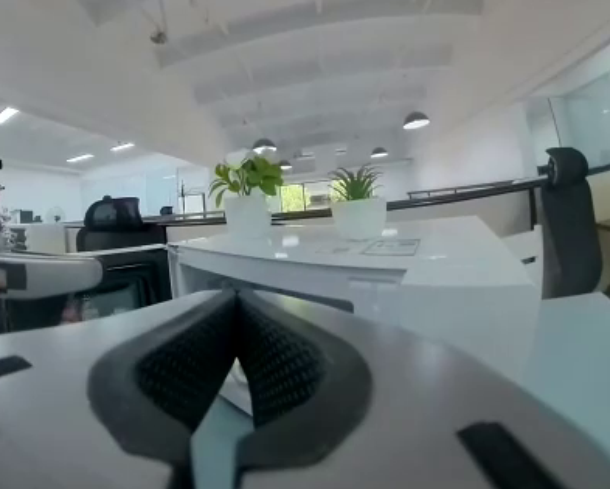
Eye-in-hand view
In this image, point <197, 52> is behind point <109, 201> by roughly 1.49 meters.
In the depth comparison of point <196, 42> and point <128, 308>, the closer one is point <128, 308>.
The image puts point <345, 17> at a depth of 2.29 meters.
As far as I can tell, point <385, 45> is 2.93 meters from the camera.
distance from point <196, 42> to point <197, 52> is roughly 0.15 meters
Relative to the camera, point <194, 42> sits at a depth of 2.27 meters.
